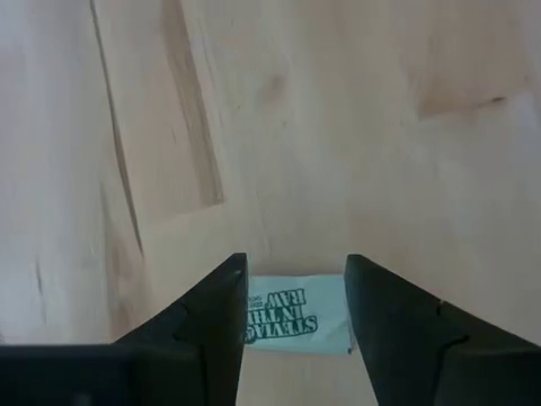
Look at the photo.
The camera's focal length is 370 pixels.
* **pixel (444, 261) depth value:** 144 mm.
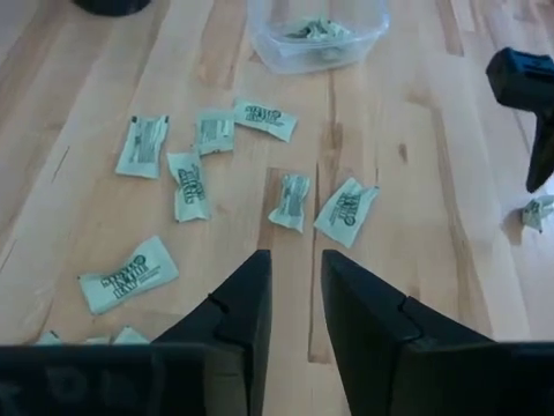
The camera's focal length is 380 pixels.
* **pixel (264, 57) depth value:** 390 mm.
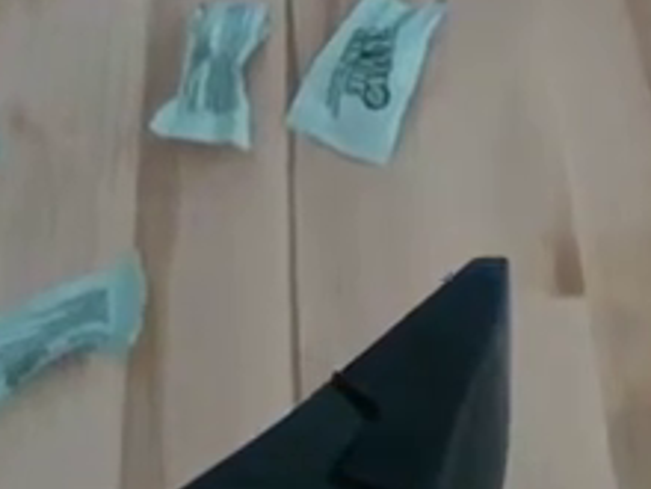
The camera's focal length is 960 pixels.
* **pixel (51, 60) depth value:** 318 mm.
